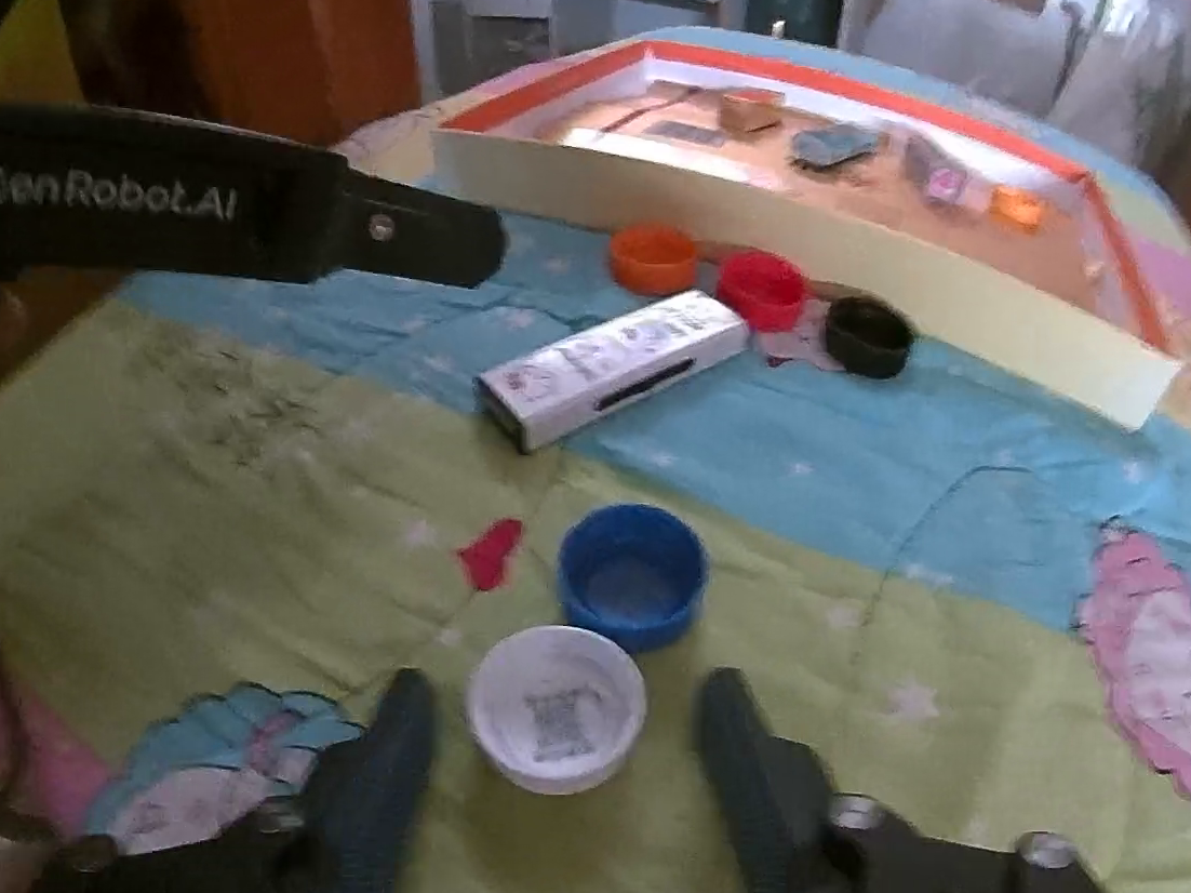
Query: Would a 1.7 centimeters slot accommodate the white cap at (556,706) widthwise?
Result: Nope
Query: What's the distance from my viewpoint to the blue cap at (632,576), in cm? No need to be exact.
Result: That's 14 centimeters.
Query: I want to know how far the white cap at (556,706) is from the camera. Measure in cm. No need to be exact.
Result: 12 centimeters.
